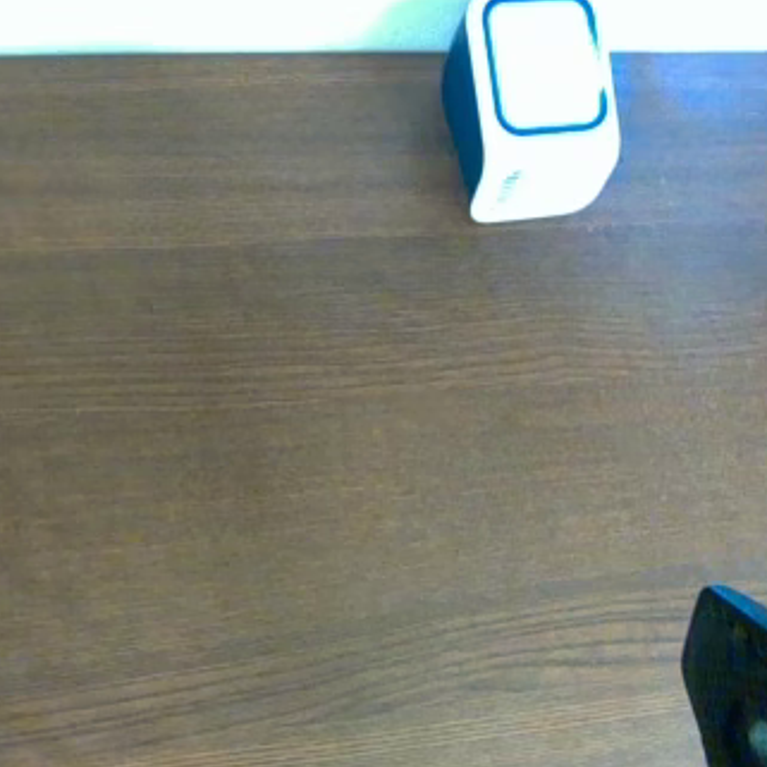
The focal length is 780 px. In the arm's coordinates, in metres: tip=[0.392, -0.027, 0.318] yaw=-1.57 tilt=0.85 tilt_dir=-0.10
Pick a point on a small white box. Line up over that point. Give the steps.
Small white box: at (531, 111)
Spot straight below the gripper: (233, 665)
Offset right in the image ≈ 0.158 m
Offset up in the image ≈ 0.308 m
Image right, in the arm's axes = (cos(yaw), sin(yaw)) = (cos(-1.57), sin(-1.57)) = (0.001, -1.000)
Image up, in the arm's axes = (-sin(yaw), cos(yaw)) = (1.000, 0.001)
Move = offset right × image right + offset up × image up = 0.158 × (0.001, -1.000) + 0.308 × (1.000, 0.001) = (0.308, -0.158) m
Target = tip + move = (0.392, -0.027) + (0.308, -0.158) = (0.700, -0.185) m
Length of the move = √(0.308² + (-0.158)²) = 0.346 m
Lined up before the move (within 0.02 m)? 0.346 ≥ 0.02, so no
